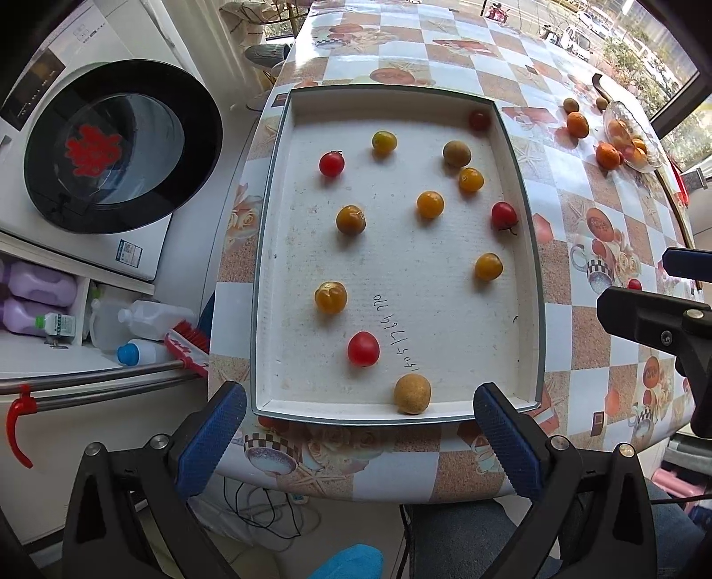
If y counts upward from the bottom of the image, does max(y of the yellow tomato seen at column 330, row 297, y of the brown fruit seen at column 413, row 393) equal the y of the yellow tomato seen at column 330, row 297?
Answer:
Yes.
Does the shallow white tray seen at column 521, row 250 come after or before the image centre in a right-to-left scan?
Answer:
Before.
To approach the shallow white tray seen at column 521, row 250, should a gripper at the image's centre head right or left in the picture?
Answer:
Right.
